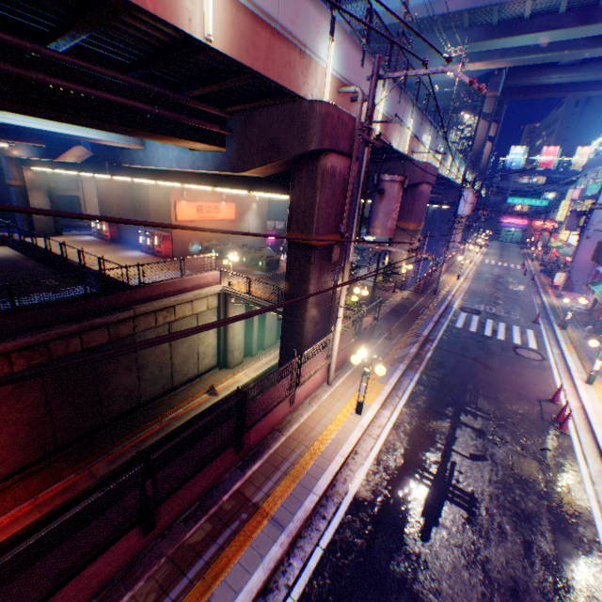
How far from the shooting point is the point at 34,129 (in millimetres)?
11164

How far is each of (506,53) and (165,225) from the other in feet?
162

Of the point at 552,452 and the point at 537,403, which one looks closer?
the point at 552,452

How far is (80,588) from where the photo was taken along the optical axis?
15.5 feet

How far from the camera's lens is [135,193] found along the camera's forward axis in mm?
26750

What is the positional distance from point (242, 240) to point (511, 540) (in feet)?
98.9

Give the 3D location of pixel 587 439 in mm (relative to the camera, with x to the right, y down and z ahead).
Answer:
(9449, 4577, 9930)

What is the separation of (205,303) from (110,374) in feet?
21.2

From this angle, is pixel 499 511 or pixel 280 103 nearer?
pixel 499 511

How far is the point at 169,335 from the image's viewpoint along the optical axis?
8.80 feet

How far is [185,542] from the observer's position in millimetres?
5859

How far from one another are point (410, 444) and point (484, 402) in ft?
14.3

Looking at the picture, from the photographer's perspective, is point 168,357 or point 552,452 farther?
point 168,357

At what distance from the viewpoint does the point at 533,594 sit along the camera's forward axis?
576 centimetres

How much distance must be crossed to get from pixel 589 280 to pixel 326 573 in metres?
35.0

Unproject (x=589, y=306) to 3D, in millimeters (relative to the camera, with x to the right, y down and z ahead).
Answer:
(22119, 397, 23094)

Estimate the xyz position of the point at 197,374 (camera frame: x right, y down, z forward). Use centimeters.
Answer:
(-706, 501, 2044)

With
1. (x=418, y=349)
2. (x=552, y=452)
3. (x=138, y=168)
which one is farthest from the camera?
(x=138, y=168)

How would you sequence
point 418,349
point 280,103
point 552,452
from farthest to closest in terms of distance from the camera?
point 418,349
point 280,103
point 552,452

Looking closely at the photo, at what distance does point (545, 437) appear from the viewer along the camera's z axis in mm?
9852

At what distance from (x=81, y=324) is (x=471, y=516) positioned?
15668 mm

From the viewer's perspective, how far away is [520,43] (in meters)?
31.3

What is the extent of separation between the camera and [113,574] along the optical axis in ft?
17.0
